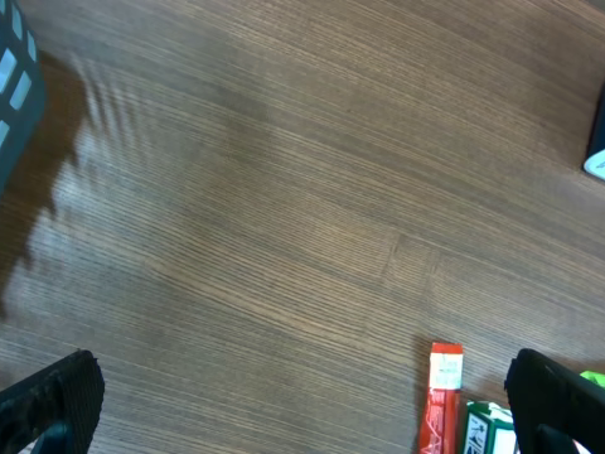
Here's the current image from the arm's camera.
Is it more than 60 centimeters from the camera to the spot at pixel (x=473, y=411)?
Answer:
nope
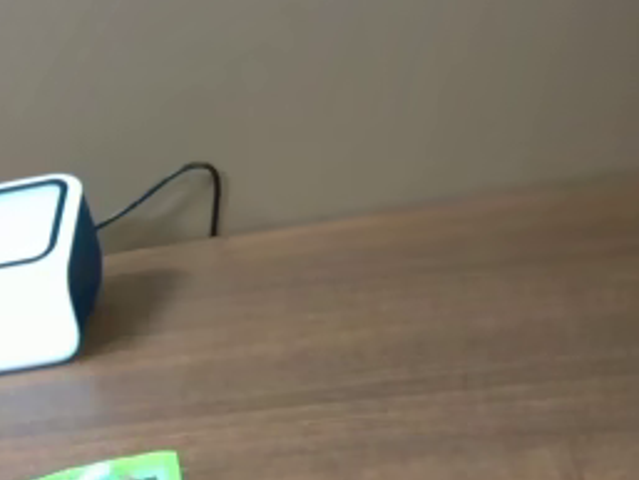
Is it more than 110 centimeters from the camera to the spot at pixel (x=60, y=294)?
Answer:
nope
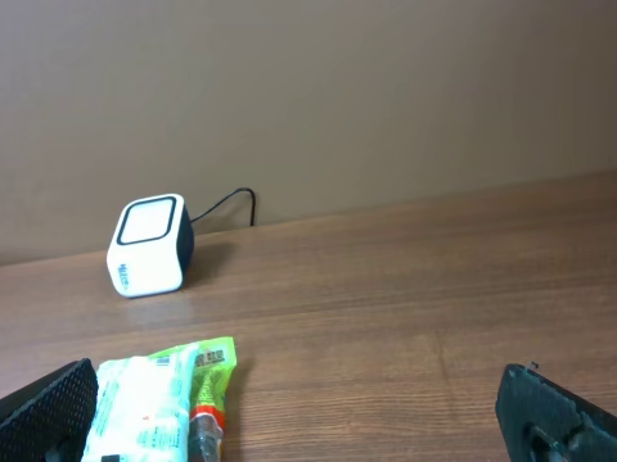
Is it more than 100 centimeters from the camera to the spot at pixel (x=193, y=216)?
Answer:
nope
